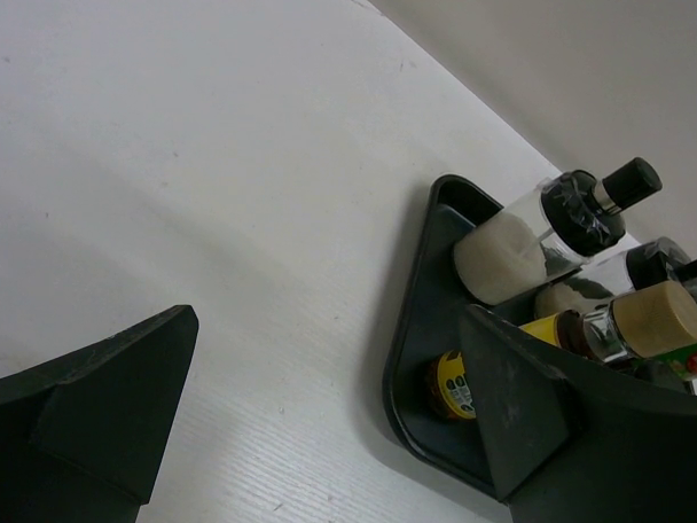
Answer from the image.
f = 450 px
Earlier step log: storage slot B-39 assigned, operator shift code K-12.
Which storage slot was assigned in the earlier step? Slot B-39
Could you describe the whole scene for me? A dark tray holding several bottles and jars sits on a pale tabletop beside a plain wall. Two of the containers are clear with a white, grainy substance inside, and another has a yellow label and a tan cap. Two dark gripper fingers reach in from the bottom of the view.
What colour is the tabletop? The tabletop is white or very light grey.
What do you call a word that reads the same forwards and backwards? A palindrome
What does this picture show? It shows a robot gripper's dark fingers over a pale table, with a tray of seasoning-style bottles on the right.
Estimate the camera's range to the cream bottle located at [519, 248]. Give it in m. It's roughly 0.315 m from the lens.
